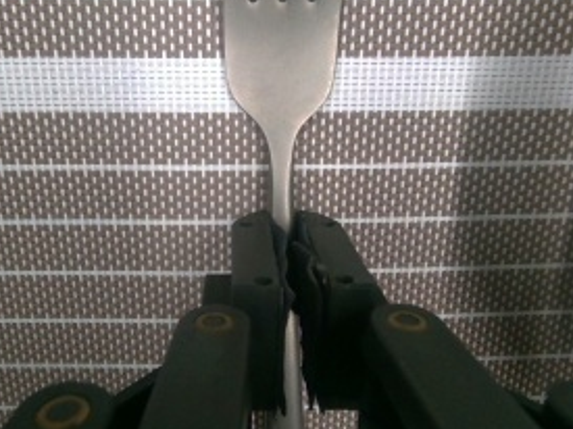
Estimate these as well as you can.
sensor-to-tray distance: no tray in view
range to point (301, 184): 0.100 m
pixel of the striped placemat: (40, 198)
metal fork position in the image: (282, 65)
